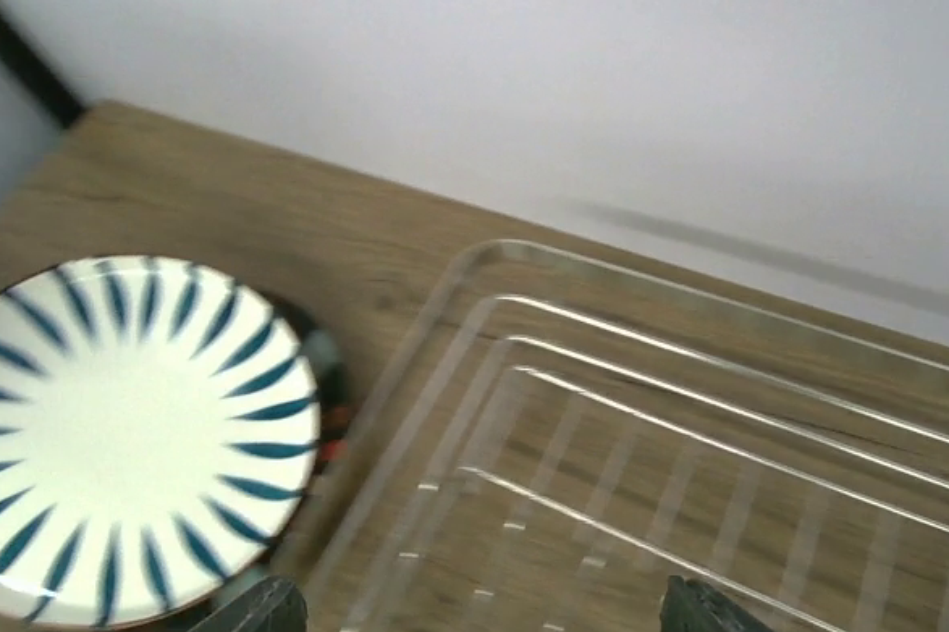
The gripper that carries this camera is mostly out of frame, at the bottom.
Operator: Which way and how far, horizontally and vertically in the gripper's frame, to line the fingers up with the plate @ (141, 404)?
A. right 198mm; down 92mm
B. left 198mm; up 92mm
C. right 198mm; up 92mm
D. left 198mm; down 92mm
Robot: D.
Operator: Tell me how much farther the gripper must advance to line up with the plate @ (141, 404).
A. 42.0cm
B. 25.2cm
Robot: B.
